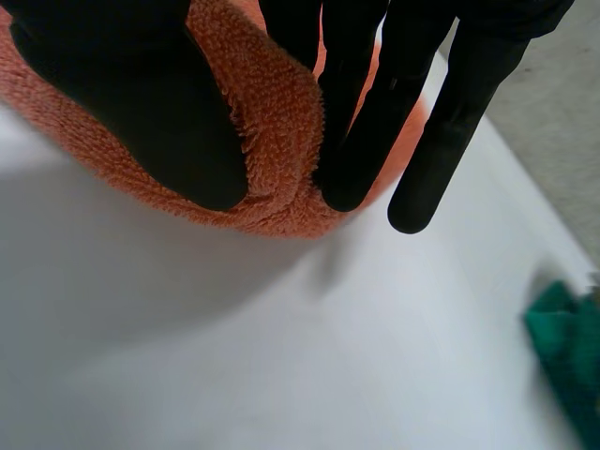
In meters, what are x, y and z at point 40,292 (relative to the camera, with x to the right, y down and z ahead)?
(-0.067, 0.018, 0.095)

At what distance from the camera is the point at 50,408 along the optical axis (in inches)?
3.37

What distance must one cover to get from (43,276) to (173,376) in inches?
1.75

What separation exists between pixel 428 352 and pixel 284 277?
0.091 m

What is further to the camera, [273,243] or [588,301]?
[588,301]

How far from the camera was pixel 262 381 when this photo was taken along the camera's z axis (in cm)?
12.1

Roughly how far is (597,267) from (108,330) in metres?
0.666

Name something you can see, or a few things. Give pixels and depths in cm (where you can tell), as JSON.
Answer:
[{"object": "towel", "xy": [277, 123]}, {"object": "green cloth", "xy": [562, 346], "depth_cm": 24.8}]

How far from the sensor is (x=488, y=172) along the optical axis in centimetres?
41.0

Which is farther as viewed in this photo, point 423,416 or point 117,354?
point 423,416

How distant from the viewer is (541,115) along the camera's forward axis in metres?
0.533

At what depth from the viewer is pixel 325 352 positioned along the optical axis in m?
0.143

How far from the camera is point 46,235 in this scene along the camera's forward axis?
0.335 ft

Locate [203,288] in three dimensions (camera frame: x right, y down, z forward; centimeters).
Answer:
(-3.1, 2.2, 12.5)

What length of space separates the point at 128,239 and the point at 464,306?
199mm

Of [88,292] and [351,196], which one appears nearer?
[88,292]

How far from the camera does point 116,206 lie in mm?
119

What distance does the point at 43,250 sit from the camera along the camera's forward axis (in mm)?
100
